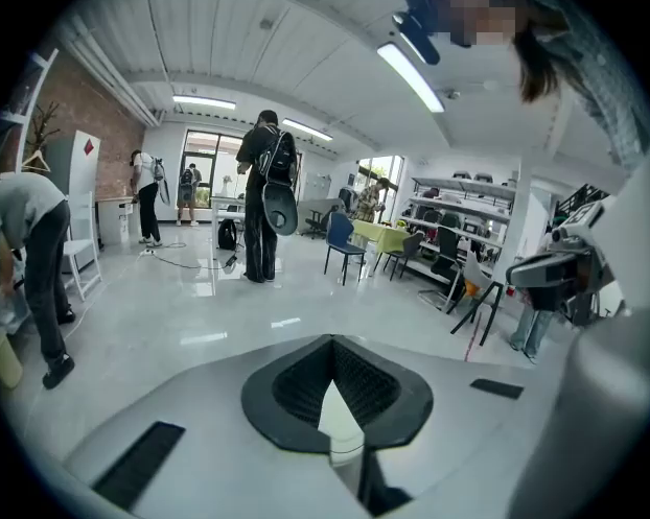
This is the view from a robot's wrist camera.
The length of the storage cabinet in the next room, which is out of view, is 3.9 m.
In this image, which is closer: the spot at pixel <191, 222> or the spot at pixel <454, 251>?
The spot at pixel <454, 251>
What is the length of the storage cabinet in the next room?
It is 3.9 m.
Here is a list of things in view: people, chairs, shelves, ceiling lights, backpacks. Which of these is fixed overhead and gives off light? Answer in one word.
Lights
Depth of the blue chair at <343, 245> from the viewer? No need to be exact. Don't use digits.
Two hundred two centimetres
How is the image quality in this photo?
The room is brightly lit, but the image is a bit soft, with strong fisheye distortion and dark corners.
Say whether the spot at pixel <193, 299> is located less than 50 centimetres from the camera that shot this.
No
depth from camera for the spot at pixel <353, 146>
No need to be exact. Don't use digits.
Three hundred ninety-nine centimetres
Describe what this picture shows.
A wide fisheye view of a bright workshop-like room with several people standing or bending, chairs around a table, shelves along the wall, and a pale surface with a dark-rimmed opening in the foreground.
